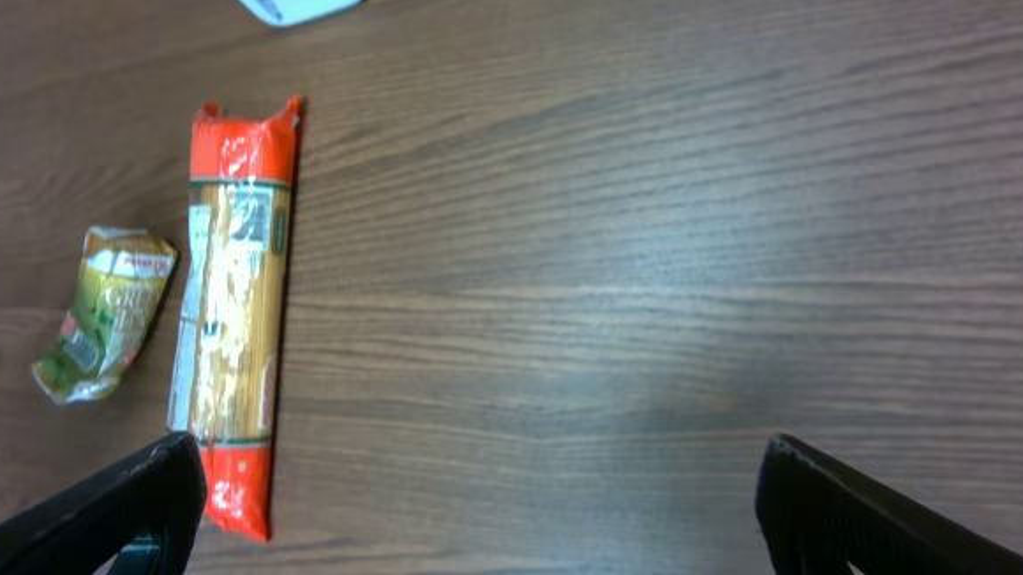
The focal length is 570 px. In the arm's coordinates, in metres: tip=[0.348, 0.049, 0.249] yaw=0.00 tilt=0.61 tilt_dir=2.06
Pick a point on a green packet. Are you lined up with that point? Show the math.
Green packet: pixel (127, 260)
Where the gripper would land if lowered straight down: (616, 355)
Offset right in the picture ≈ -0.350 m
Offset up in the picture ≈ 0.062 m
Picture right, in the arm's axes = (cos(yaw), sin(yaw)) = (cos(0.00), sin(0.00)) = (1.000, 0.000)
Picture up, in the arm's axes = (-sin(yaw), cos(yaw)) = (0.000, 1.000)
Move = offset right × picture right + offset up × picture up = -0.350 × (1.000, 0.000) + 0.062 × (0.000, 1.000) = (-0.350, 0.062) m
Target = tip + move = (0.348, 0.049) + (-0.350, 0.062) = (-0.002, 0.111) m
Length of the move = √((-0.350)² + 0.062²) = 0.355 m
Lined up (within 0.02 m)? 0.355 ≥ 0.02, so no
